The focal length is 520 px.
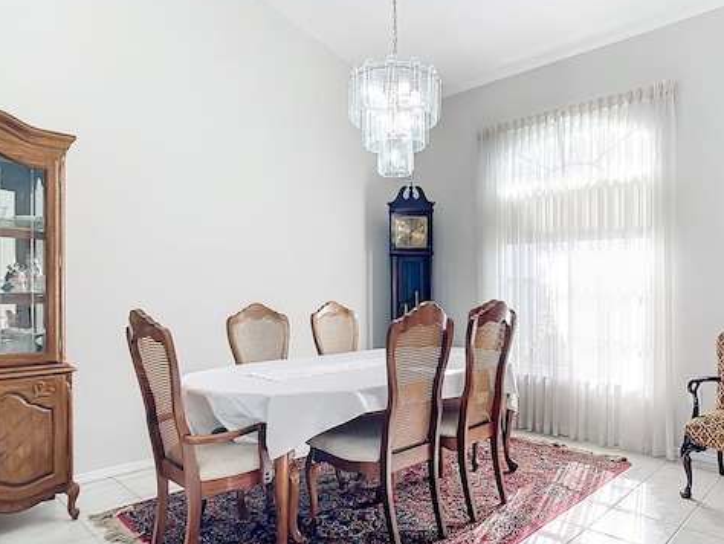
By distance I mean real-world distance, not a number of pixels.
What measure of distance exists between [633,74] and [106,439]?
451 centimetres

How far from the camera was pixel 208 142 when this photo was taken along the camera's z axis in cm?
395

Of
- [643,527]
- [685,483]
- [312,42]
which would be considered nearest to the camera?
[643,527]

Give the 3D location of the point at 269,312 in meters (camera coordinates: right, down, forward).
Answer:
(-0.62, 0.28, 3.54)

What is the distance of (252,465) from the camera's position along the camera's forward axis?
214 centimetres

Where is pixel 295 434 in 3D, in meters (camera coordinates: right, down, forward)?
(-0.27, 0.66, 2.09)

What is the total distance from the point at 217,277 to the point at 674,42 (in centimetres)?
370

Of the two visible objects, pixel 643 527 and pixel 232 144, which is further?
pixel 232 144

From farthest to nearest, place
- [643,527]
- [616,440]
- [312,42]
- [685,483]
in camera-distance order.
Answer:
[312,42]
[616,440]
[685,483]
[643,527]

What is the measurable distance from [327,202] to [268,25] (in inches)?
58.6

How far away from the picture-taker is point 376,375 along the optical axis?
8.48 feet

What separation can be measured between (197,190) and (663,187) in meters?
3.34

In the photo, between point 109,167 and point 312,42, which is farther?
point 312,42

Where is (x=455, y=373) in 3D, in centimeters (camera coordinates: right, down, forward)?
(51, 55, 277)

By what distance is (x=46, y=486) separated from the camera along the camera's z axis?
2696 millimetres

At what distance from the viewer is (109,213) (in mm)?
3447

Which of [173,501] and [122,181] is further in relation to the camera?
[122,181]

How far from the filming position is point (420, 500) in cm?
285

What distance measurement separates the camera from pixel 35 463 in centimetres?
267

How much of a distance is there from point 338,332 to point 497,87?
2.69 m

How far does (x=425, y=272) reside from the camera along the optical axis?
198 inches

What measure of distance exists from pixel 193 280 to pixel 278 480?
2.08m

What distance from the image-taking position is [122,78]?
3553mm
